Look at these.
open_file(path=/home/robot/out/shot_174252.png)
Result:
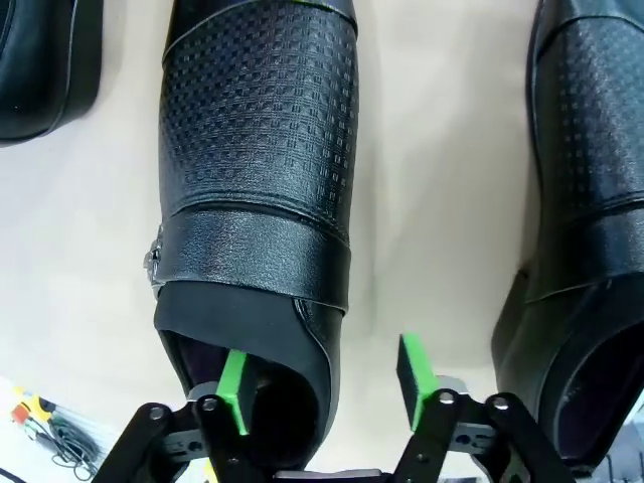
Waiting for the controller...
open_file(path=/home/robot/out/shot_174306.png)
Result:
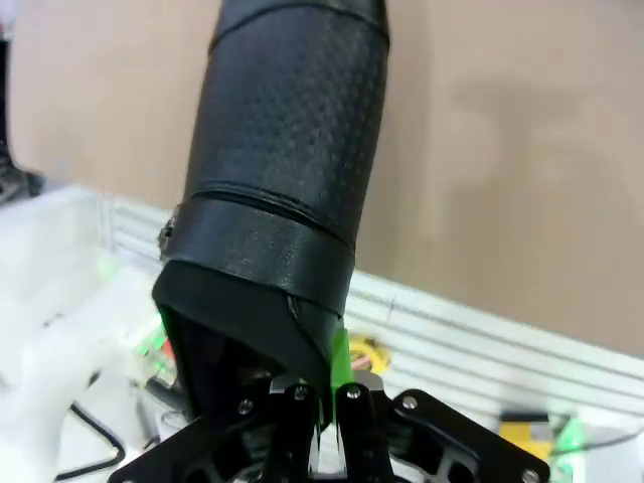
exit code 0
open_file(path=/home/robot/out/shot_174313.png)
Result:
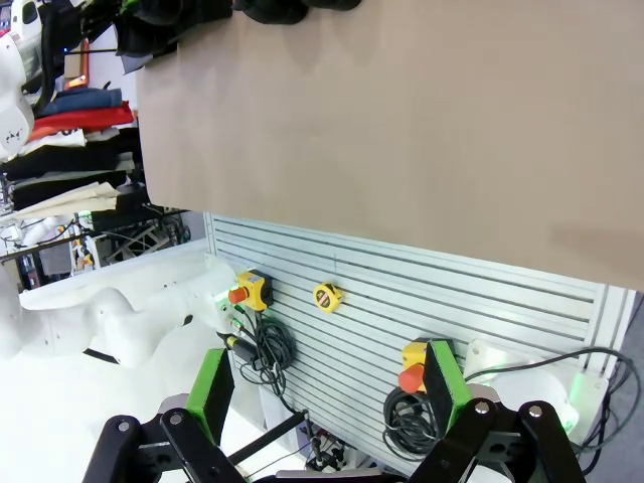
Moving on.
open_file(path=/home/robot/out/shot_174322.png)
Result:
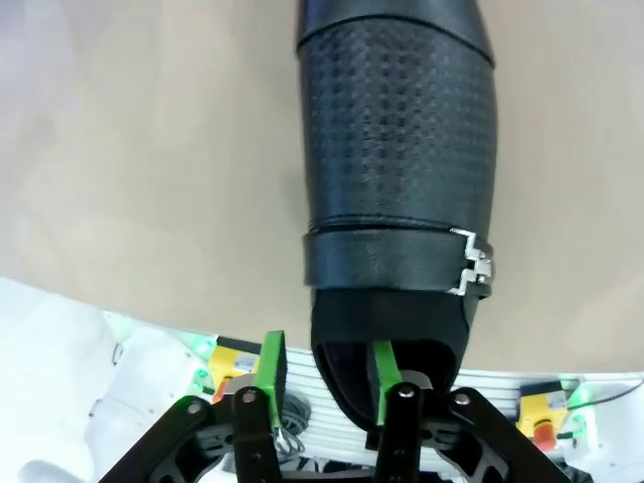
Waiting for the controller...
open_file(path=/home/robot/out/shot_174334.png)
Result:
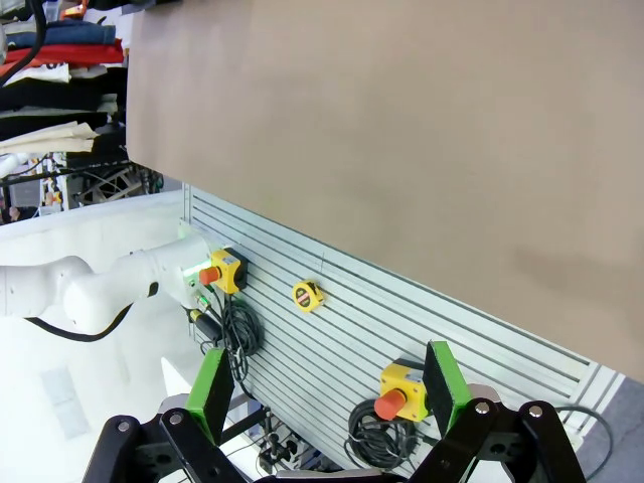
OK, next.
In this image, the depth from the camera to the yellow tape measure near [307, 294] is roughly 68.5 cm.
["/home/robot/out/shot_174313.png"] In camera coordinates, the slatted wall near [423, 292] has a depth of 59.7 cm.
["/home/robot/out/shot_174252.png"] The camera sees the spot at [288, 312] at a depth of 10.8 cm.
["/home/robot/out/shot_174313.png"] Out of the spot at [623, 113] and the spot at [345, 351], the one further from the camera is the spot at [345, 351].
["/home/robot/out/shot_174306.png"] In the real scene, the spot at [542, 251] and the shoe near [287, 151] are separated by 19.1 cm, point to point.
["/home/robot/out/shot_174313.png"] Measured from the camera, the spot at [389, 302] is 65.2 cm away.
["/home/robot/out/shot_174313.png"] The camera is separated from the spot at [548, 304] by 44.2 cm.
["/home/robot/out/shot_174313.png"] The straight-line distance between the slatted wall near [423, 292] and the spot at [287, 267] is 34.9 cm.
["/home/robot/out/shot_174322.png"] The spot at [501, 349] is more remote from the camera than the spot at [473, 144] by 13.5 cm.
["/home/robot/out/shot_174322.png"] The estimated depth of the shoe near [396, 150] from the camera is 12.1 cm.
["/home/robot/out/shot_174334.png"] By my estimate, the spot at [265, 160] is 50.1 cm from the camera.
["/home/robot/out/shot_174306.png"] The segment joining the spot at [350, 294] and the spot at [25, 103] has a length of 52.6 cm.
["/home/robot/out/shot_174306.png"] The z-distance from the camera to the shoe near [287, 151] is 11.1 cm.
